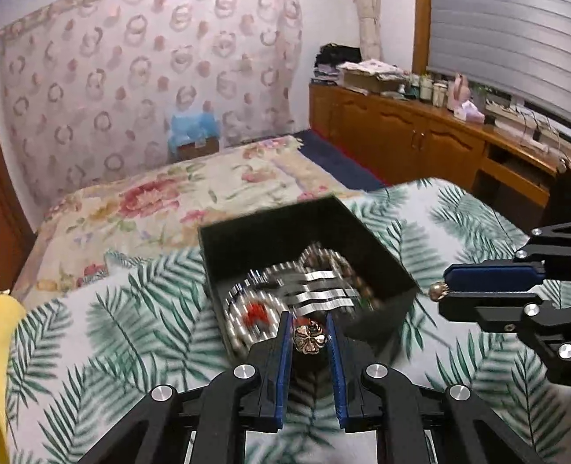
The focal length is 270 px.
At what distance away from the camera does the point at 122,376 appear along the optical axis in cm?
16.6

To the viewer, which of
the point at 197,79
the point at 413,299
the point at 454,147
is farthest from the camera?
the point at 197,79

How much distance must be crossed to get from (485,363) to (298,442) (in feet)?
0.529

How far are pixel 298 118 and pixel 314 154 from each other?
1109 millimetres

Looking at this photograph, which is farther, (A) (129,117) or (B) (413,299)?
(A) (129,117)

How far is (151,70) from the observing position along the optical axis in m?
1.459

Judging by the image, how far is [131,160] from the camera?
5.626 ft

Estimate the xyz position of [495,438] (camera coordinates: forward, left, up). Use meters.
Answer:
(0.037, -0.052, -0.051)

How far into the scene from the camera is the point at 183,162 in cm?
123.1

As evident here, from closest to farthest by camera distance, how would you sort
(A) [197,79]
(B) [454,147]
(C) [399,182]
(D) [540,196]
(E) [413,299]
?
(E) [413,299] < (D) [540,196] < (B) [454,147] < (C) [399,182] < (A) [197,79]

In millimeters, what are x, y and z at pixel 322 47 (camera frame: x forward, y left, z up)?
(1822, -263, 1509)

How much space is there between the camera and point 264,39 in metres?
1.652

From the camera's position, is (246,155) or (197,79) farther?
(197,79)

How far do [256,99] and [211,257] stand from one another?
1.985 metres

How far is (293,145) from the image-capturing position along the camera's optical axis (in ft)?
4.373

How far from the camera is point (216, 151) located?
176.1 centimetres

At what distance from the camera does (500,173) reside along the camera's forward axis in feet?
3.016

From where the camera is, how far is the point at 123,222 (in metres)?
0.869

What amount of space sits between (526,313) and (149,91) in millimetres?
2073

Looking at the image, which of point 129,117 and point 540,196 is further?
point 129,117

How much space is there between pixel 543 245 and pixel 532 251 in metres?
0.014

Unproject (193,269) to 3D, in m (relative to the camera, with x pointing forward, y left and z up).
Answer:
(0.258, 0.092, -0.036)

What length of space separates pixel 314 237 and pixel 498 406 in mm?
229
